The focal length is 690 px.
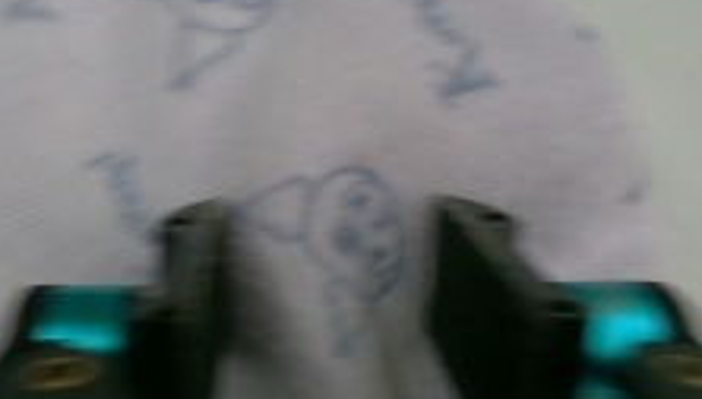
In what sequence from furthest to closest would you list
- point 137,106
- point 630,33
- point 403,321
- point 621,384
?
point 630,33, point 137,106, point 403,321, point 621,384

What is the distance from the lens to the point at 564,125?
0.393 feet

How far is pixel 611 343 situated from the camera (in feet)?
0.253

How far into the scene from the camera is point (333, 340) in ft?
0.344

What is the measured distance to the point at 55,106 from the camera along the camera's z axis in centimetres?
13.0

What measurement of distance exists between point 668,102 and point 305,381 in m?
0.100

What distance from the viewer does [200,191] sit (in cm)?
12.2

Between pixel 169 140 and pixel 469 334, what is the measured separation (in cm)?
6.8

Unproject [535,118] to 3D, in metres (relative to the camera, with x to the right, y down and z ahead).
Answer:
(0.030, -0.013, 0.120)

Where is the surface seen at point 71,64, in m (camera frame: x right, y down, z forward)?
(-0.057, -0.028, 0.136)

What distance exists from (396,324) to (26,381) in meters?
0.061

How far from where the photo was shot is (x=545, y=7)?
0.443ft

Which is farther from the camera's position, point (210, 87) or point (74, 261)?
point (210, 87)

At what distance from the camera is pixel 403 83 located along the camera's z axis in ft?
0.411

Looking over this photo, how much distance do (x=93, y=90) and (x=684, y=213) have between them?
118mm

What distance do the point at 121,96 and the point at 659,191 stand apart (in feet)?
0.351

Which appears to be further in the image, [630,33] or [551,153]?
[630,33]

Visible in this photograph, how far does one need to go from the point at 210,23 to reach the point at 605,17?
88mm

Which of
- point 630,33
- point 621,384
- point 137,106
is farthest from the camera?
point 630,33

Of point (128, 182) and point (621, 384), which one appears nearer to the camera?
point (621, 384)

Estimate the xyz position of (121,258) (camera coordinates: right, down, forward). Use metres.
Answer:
(-0.040, 0.010, 0.115)

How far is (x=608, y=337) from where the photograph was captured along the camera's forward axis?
77 mm

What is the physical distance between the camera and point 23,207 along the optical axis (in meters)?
0.117
